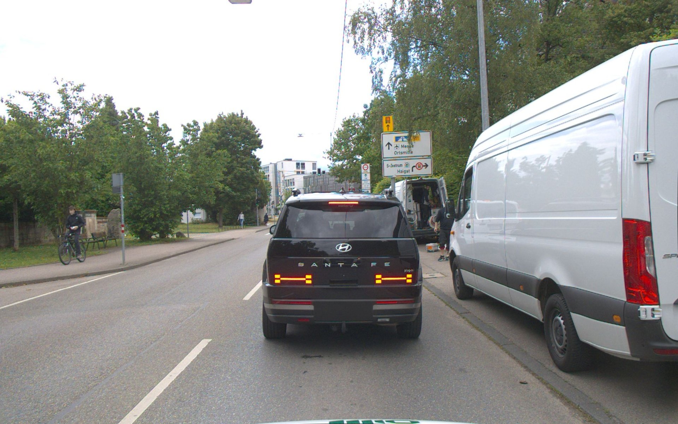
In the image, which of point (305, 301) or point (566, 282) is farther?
point (305, 301)

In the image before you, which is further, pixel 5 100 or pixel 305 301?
pixel 5 100

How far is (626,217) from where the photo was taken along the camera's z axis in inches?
162

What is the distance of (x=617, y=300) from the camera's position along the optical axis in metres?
4.27

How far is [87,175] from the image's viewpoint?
21.3 m

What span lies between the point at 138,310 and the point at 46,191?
1414 centimetres

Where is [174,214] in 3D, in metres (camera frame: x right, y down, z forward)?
(-10.15, 0.33, 33.98)

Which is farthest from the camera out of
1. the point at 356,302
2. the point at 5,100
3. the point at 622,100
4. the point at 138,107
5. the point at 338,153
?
the point at 338,153

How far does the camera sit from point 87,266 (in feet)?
61.7

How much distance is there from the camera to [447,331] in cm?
741

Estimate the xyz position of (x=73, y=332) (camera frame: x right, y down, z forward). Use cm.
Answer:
(-369, 161, 778)

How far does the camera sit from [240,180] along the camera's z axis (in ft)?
207

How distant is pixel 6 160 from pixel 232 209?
4769 cm

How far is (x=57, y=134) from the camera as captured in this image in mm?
21119

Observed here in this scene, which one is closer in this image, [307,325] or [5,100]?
[307,325]

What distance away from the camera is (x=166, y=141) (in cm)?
3264

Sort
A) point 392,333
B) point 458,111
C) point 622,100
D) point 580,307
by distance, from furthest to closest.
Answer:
1. point 458,111
2. point 392,333
3. point 580,307
4. point 622,100

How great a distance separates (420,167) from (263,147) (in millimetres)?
40337

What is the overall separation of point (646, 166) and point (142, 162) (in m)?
30.6

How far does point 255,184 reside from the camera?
6094 cm

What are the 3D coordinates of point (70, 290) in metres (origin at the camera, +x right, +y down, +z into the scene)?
(-6.34, 1.82, 13.19)

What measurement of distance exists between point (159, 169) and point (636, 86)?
29.8 meters

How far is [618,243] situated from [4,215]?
101 ft
